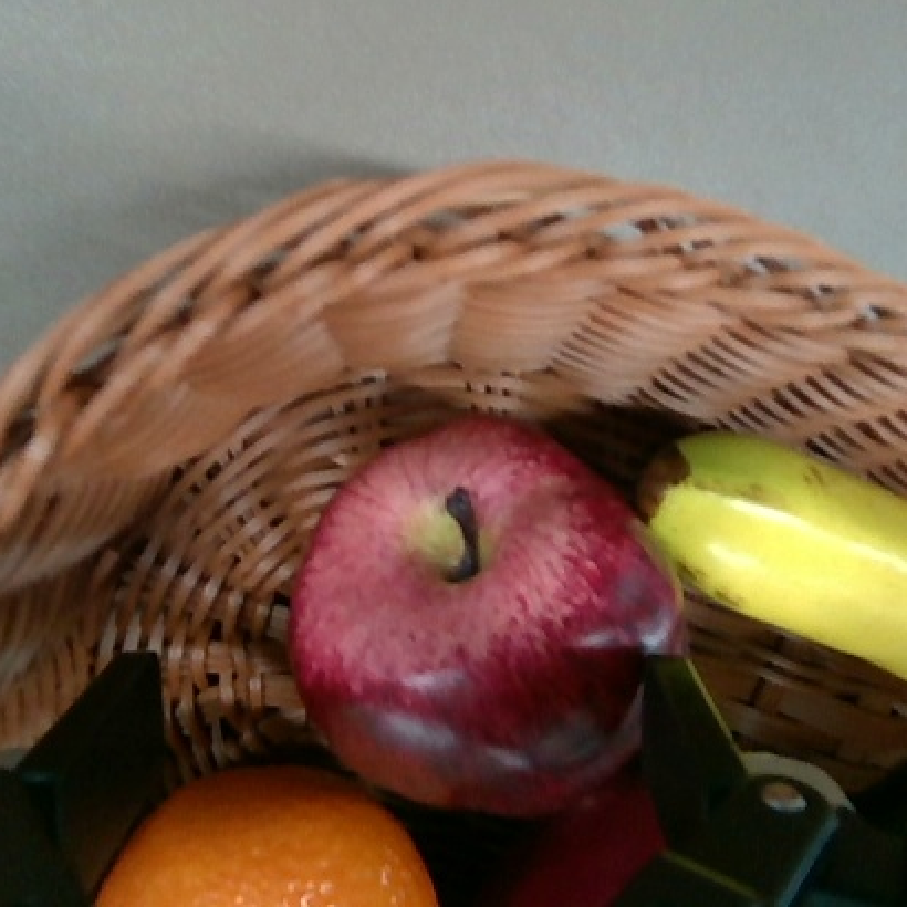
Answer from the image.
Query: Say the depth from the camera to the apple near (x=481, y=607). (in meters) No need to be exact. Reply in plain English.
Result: The camera is separated from the apple near (x=481, y=607) by 0.14 m.
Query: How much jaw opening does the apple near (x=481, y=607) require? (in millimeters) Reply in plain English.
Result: The apple near (x=481, y=607) measures 63 mm across.
